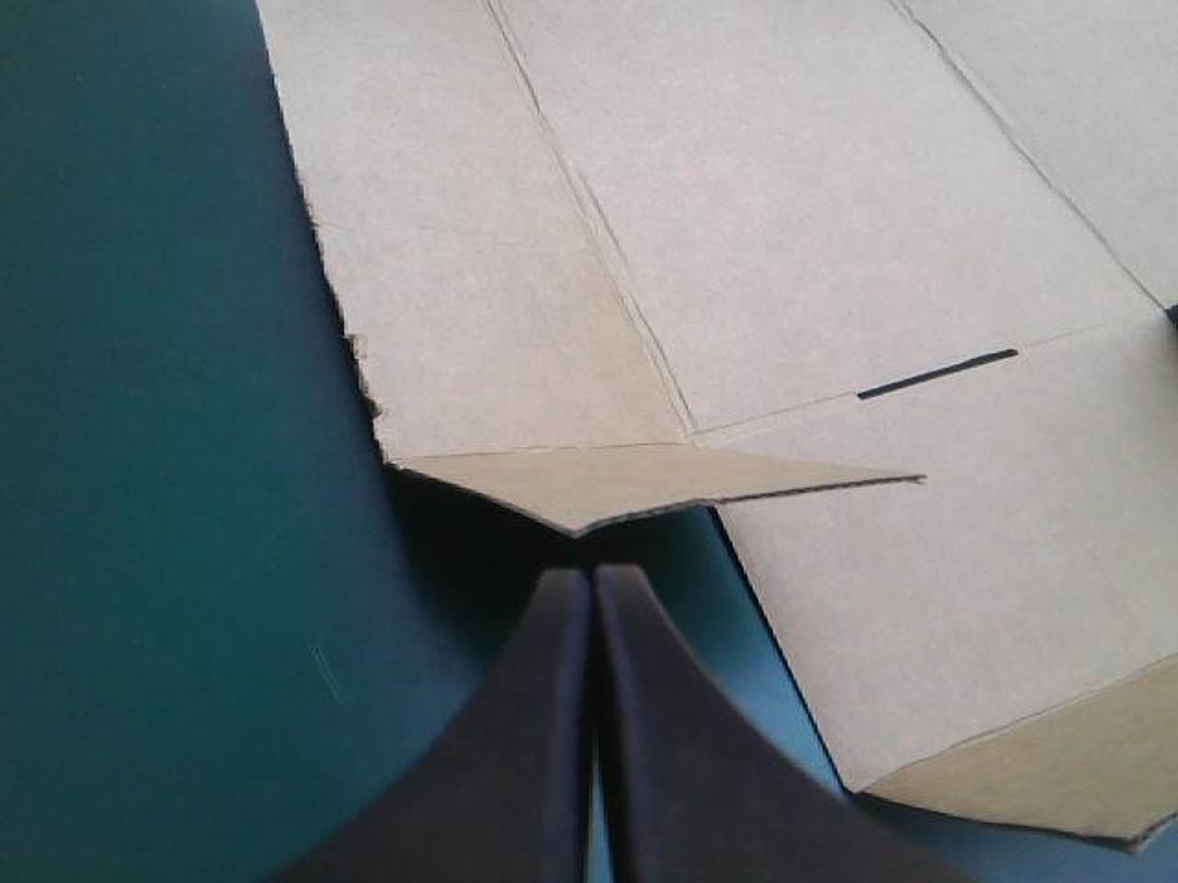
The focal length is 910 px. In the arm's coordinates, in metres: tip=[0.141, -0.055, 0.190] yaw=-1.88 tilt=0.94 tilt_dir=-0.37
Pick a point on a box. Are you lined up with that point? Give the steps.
Box: pixel (829, 221)
Where the gripper would land, going straight down: (550, 802)
Gap right in the image: about 0.103 m
Gap up in the image: about 0.197 m
Image right, in the arm's axes = (cos(yaw), sin(yaw)) = (cos(-1.88), sin(-1.88)) = (-0.304, -0.953)
Image up, in the arm's axes = (-sin(yaw), cos(yaw)) = (0.953, -0.304)
Move = gap right * image right + gap up * image up = 0.103 * (-0.304, -0.953) + 0.197 * (0.953, -0.304) = (0.156, -0.158) m
Goal = tip + move = (0.141, -0.055) + (0.156, -0.158) = (0.297, -0.213) m
Length of the move = sqrt(0.156^2 + (-0.158)^2) = 0.222 m
Lined up (within 0.02 m)? 0.222 >= 0.02, so no
